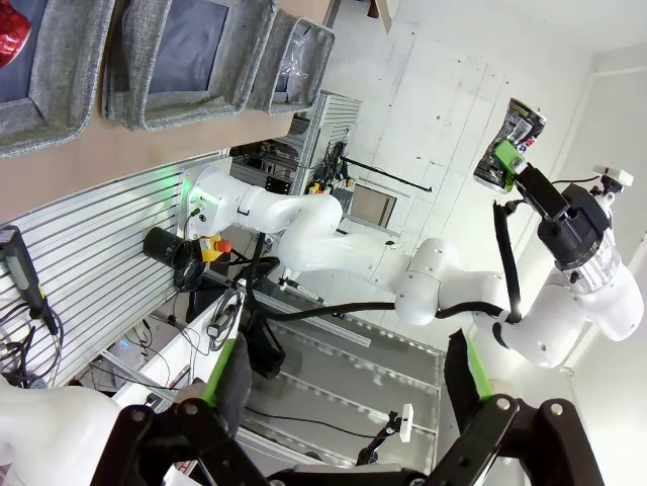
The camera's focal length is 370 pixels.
### Determine whether the baskets at (187, 62) or the surface at (287, 424) is closer to the camera. Reply in plain English.
Of the baskets at (187, 62) and the surface at (287, 424), the shallower in depth is the baskets at (187, 62).

### does the surface at (319, 123) sit further than 3 ft away from the lens
Yes.

### Is the gap between the camera and the surface at (630, 160) smaller than 2 ft?
No.

### If I'm looking through this camera, how far away is the surface at (374, 377)? Reply in plain English.
The surface at (374, 377) lies at roughly 11.7 ft from the camera.

### I'd like the distance from the camera to the surface at (89, 52). Reply in plain English.
Relative to the camera, the surface at (89, 52) sits at a depth of 0.9 ft.

### So how far is the baskets at (187, 62) from the surface at (630, 160)? Reply in plain English.
Between the baskets at (187, 62) and the surface at (630, 160), the distance is 8.6 ft.

